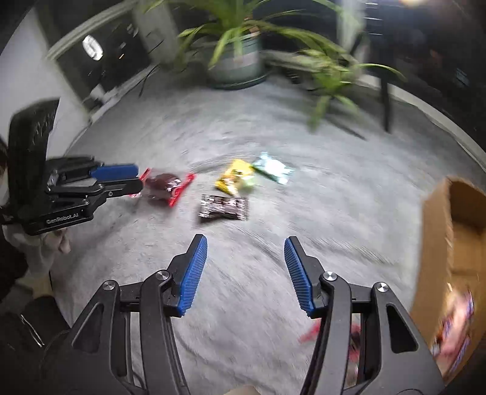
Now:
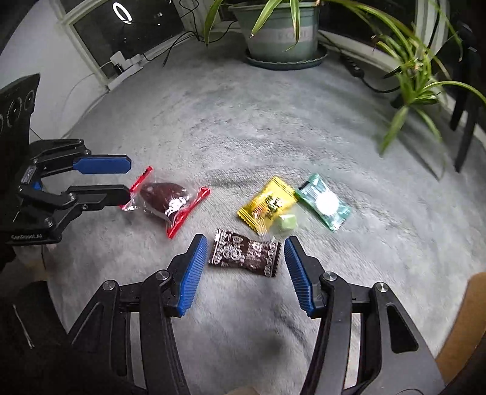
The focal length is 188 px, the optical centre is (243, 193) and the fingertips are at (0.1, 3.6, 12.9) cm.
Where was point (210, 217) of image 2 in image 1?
[197, 192]
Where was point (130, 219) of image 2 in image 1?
[135, 210]
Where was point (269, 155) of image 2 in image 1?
[232, 147]
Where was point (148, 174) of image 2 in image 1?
[148, 173]
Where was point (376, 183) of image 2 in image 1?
[311, 150]
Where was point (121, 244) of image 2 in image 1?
[129, 230]
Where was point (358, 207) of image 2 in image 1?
[298, 166]
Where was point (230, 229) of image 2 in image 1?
[212, 194]
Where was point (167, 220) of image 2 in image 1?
[168, 197]
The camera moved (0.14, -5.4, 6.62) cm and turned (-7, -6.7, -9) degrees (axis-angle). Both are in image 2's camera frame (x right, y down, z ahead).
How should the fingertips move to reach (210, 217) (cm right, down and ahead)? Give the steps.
In image 1: (197, 192)
Lens distortion: small
Corrected for the turn = (197, 192) rotated by (7, 6.7, 9) degrees = (222, 164)
Parallax in y = 164 - 217 = -53 px
Pixels from centre = 164 - 193 = -29 px
Depth = (focal length * move down - pixels from centre * move ahead) / parallax = (188 * (-5.4) - (-29) * 6.62) / (-53) = (-1015.2 - (-191.98)) / (-53) = -823.22 / (-53) = 15.5 cm
Right of the camera = (x - centre x) * depth / focal length = (210 - 243) * 15.5 / 188 = -2.7 cm
Down from the camera = (y - centre y) * depth / focal length = (217 - 193) * 15.5 / 188 = 2.0 cm
Offset = (right, down, depth) - fingertips = (-2.7, 2.0, 15.5) - (0.1, 3.6, 12.9) = (-2.8, -1.6, 2.6) cm
Is that point where the fingertips would close? no
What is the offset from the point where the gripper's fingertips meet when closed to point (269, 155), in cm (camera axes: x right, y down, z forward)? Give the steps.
In image 1: (232, 147)
Lens distortion: small
Corrected for the turn = (232, 147) rotated by (7, 6.7, 9) degrees = (263, 122)
Parallax in y = 122 - 155 = -33 px
Pixels from centre = 122 - 193 = -71 px
Depth = (focal length * move down - pixels from centre * move ahead) / parallax = (188 * (-5.4) - (-71) * 6.62) / (-33) = (-1015.2 - (-470.02)) / (-33) = -545.18 / (-33) = 16.5 cm
Right of the camera ~ 2.4 cm
Down from the camera ~ -3.5 cm
Offset = (right, down, depth) - fingertips = (2.4, -3.5, 16.5) - (0.1, 3.6, 12.9) = (2.3, -7.1, 3.6) cm
Is that point where the fingertips would close? no
